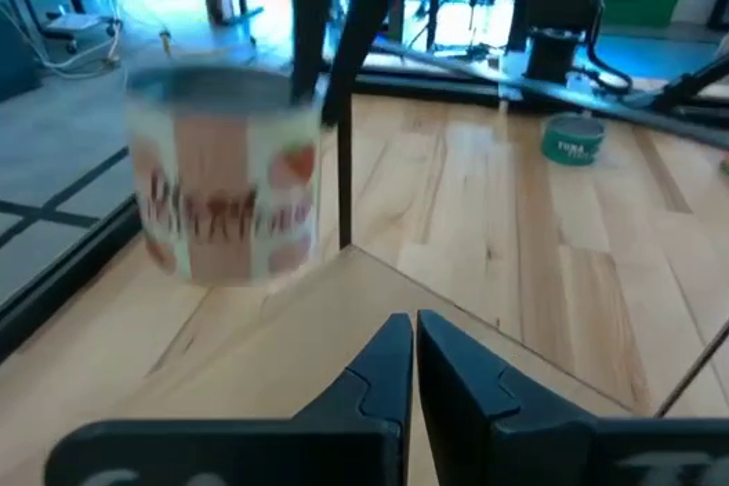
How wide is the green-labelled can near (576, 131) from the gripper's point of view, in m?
0.060 m wide.
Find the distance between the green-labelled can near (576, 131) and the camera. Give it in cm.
About 49.2 cm from the camera.
